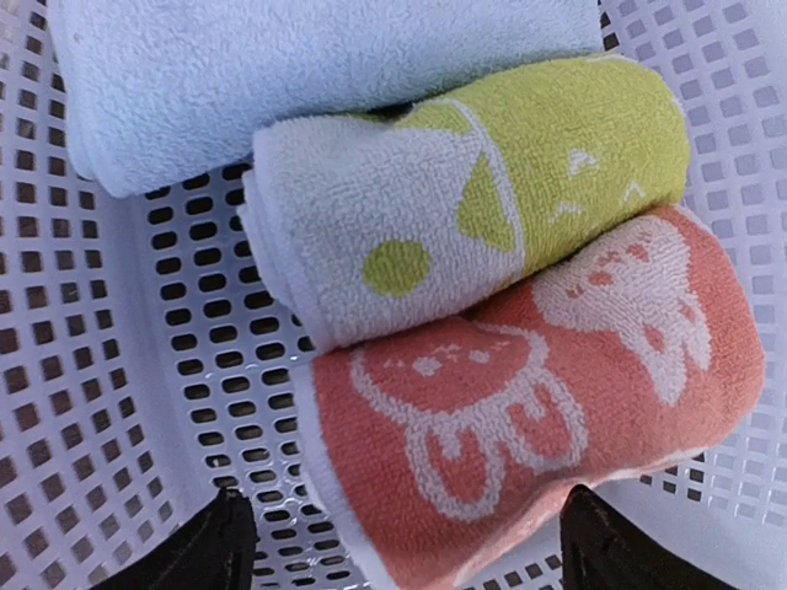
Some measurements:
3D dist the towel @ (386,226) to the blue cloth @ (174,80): 6.9 cm.
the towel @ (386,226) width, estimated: 5.3 cm.
